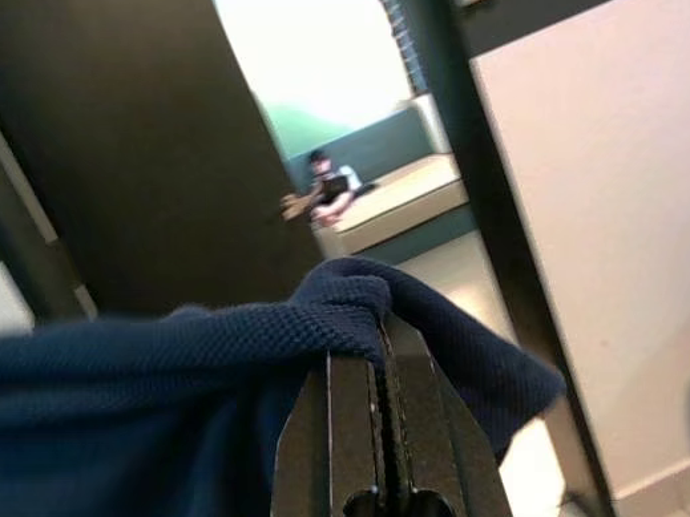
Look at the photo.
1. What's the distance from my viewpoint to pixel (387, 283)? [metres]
0.105 metres
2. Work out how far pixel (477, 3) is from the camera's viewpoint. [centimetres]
86.3 centimetres
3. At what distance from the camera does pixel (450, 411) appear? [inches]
3.1 inches
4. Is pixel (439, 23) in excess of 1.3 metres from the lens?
No
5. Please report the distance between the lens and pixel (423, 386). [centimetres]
8.0 centimetres
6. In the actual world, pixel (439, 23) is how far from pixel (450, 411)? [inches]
37.4 inches
